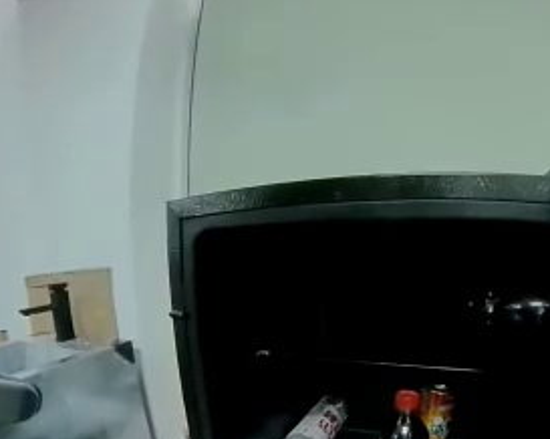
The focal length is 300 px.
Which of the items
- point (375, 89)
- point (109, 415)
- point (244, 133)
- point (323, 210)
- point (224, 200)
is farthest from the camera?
point (244, 133)

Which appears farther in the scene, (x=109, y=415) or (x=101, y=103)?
(x=101, y=103)

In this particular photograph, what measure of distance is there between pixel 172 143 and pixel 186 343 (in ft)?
2.89

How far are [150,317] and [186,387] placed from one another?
2.121 ft

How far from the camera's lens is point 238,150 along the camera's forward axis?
98.3cm

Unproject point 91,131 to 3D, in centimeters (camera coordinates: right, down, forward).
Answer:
(-58.3, -30.3, 98.5)

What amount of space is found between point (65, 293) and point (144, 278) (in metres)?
0.27

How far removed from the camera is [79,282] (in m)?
0.90

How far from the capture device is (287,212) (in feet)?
0.84

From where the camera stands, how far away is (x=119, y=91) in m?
0.95

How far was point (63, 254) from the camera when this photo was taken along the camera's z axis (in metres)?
0.99

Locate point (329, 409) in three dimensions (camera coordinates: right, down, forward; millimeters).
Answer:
(84, 322, 448)

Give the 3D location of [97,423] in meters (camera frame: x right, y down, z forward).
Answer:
(-0.473, 0.460, 0.621)

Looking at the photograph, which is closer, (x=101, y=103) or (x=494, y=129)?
(x=494, y=129)

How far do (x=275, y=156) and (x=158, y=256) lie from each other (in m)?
0.45

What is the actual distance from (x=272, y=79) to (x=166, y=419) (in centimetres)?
107.8

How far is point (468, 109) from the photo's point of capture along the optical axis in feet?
2.31

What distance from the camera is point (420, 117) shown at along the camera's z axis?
75.6cm

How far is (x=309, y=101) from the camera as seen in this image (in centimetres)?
89.5

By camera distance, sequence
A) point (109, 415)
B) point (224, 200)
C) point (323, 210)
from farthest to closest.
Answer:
point (109, 415), point (224, 200), point (323, 210)

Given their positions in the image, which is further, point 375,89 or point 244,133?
point 244,133

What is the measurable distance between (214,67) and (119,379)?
0.99m

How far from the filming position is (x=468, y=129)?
0.70 m
